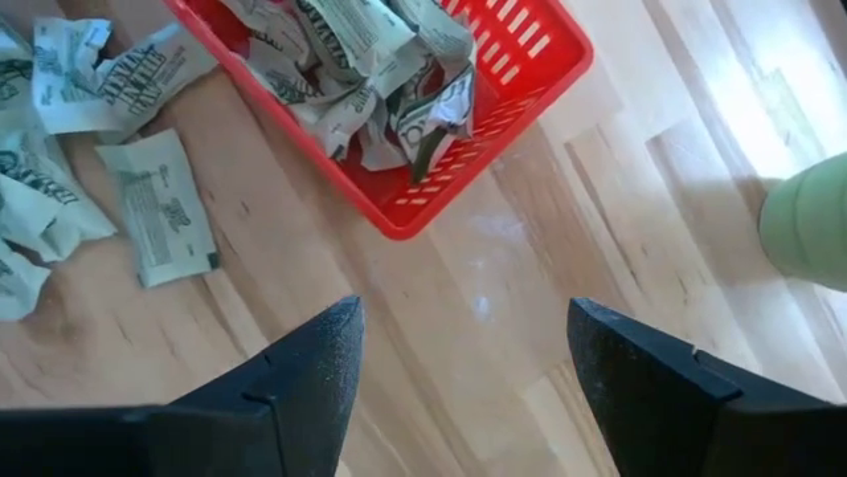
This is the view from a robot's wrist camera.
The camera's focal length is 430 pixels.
how to center the jaws on the red basket located at [536, 53]? left or right, up or down, how much
(A) right 1.4 inches; up 2.6 inches
(B) left 1.4 inches; up 2.6 inches
(C) left 1.4 inches; down 2.6 inches
(D) right 1.4 inches; down 2.6 inches
=> A
Looking at this frame, how far are the fingertips from the green cup located at [803, 210]?
(A) 5.3 inches
(B) 8.9 inches
(C) 1.9 inches
(D) 3.2 inches
=> B
In this picture, how far from the camera is the red basket located at [536, 53]?
(A) 7.4 inches
(B) 11.9 inches
=> A
